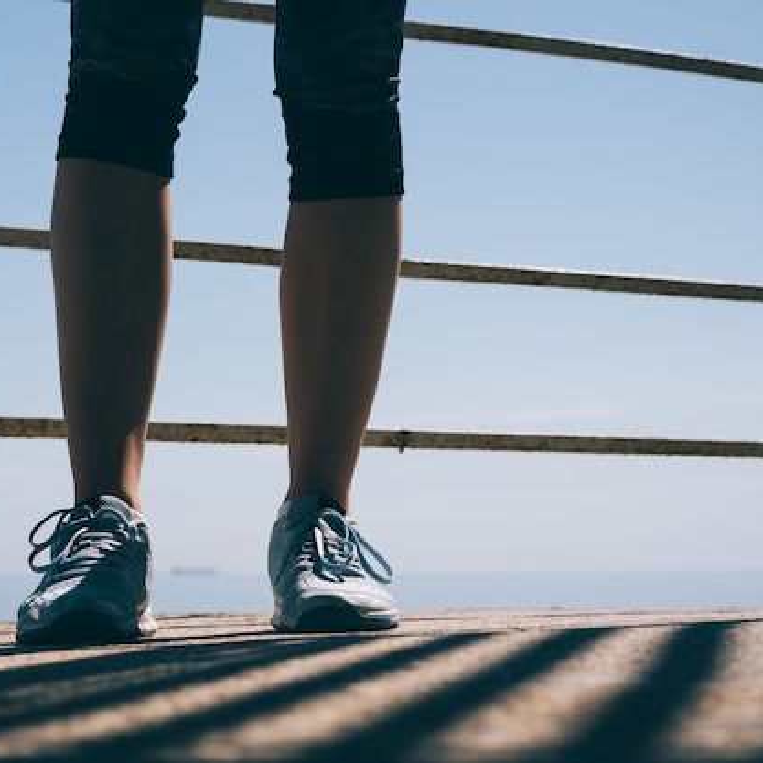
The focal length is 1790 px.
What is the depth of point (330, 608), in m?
1.433
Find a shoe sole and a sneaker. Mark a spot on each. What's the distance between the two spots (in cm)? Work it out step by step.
Shoe sole: pixel (86, 630), depth: about 135.2 cm
Sneaker: pixel (90, 577), depth: about 138.3 cm
Gap across the image: about 3.7 cm
Depth gap = 138.3 - 135.2 = 3.1 cm
Distance = sqrt(gap across the image^2 + depth gap^2) = sqrt(3.7^2 + 3.1^2) = 4.8 cm
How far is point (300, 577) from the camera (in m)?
1.463
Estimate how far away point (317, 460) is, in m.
1.533
